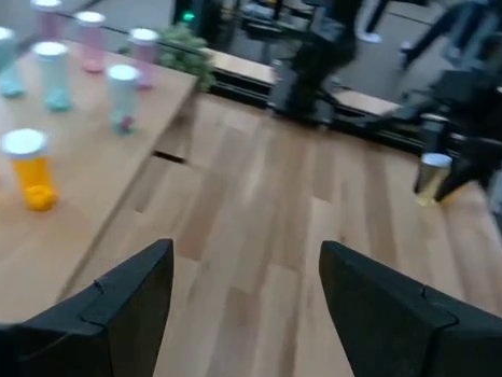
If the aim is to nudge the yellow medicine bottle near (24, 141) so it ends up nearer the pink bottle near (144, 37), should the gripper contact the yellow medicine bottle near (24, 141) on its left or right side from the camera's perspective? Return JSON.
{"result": "left"}
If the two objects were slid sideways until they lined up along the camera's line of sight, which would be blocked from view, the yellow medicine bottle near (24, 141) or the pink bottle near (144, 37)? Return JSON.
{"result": "the pink bottle"}
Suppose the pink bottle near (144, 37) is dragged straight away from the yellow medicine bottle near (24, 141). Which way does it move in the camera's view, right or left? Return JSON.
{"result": "right"}
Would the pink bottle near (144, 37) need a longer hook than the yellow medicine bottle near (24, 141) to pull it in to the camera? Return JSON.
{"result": "yes"}
